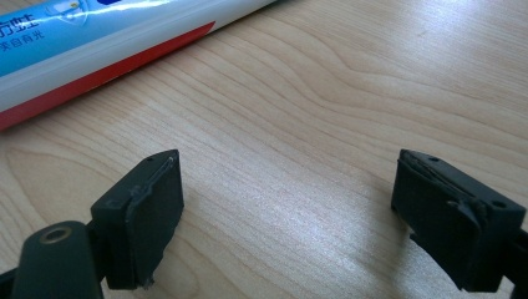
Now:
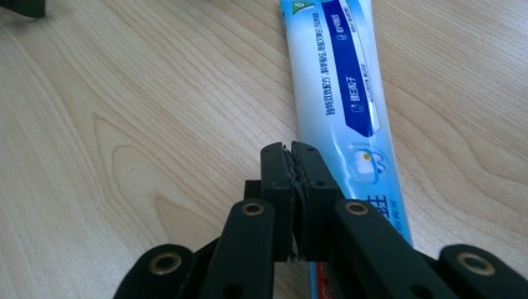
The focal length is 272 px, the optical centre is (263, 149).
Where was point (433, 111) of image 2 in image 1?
[302, 31]
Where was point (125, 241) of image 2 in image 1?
out of view
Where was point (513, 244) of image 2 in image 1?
[380, 121]
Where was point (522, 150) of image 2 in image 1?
[377, 50]
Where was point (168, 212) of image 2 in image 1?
[20, 161]
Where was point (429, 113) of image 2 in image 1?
[298, 33]
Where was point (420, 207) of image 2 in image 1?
[298, 107]
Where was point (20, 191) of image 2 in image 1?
out of view
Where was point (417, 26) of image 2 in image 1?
out of view
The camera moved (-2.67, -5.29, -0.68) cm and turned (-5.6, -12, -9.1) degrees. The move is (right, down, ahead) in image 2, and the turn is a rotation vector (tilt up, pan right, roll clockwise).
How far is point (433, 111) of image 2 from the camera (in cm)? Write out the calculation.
In image 1: (302, 31)
Lens distortion: small
Without the rotation = (302, 31) rotated by (5.6, 12, 9.1) degrees = (389, 3)
Parallax in y = 3 − 111 = -108 px
Pixels from centre = 3 − 149 = -146 px
Depth = (focal length × move down − pixels from centre × move ahead) ÷ parallax = (272 × (-5.29) − (-146) × (-0.68)) ÷ (-108) = (-1438.88 − 99.28) ÷ (-108) = -1538.16 ÷ (-108) = 14.2 cm
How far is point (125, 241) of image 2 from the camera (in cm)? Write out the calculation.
In image 1: out of view, so can't triangulate
Depth ≈ 13.3 cm
